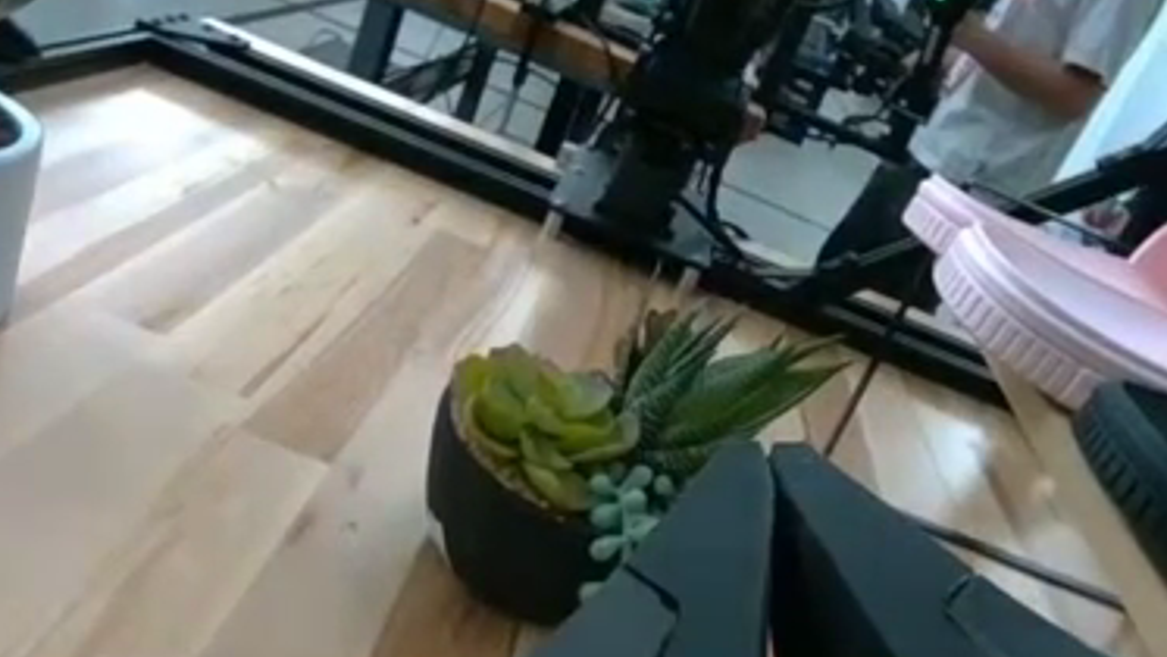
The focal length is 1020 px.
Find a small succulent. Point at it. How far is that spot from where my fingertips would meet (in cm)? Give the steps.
Where the fingertips would meet: pixel (786, 495), depth ≈ 11.0 cm
Small succulent: pixel (542, 430), depth ≈ 33.6 cm
Ahead = object depth - fingertip depth = 33.6 - 11.0 = 22.6 cm
Right of the fingertips ≈ -6.0 cm
Down from the fingertips ≈ 1.8 cm
Distance = √(ahead² + right² + down²) = √(22.6² + (-6.0)² + 1.8²) = 23.5 cm
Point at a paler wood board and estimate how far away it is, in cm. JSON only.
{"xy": [92, 502], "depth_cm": 32.8}
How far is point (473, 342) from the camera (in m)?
0.543
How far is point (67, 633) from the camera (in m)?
0.280
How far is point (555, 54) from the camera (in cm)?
182.2
